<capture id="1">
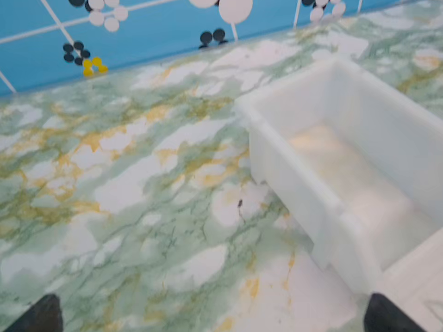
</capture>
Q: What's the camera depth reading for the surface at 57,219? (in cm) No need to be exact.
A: Its depth is about 31cm.
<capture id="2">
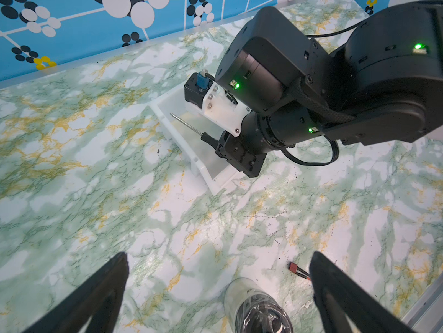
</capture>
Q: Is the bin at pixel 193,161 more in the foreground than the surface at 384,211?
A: Yes
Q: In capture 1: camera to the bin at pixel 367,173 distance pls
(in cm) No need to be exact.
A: Roughly 31cm.
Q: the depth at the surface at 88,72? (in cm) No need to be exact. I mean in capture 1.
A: Somewhere near 47cm.
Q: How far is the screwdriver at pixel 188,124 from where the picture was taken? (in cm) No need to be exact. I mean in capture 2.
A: 39cm from the camera.
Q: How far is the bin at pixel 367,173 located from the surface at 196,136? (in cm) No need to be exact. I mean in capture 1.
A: Just about 18cm.
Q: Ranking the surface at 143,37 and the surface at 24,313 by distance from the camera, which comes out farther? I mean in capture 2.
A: It's the surface at 143,37.
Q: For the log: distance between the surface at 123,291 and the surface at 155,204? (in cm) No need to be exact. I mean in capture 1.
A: I'd say 8cm.
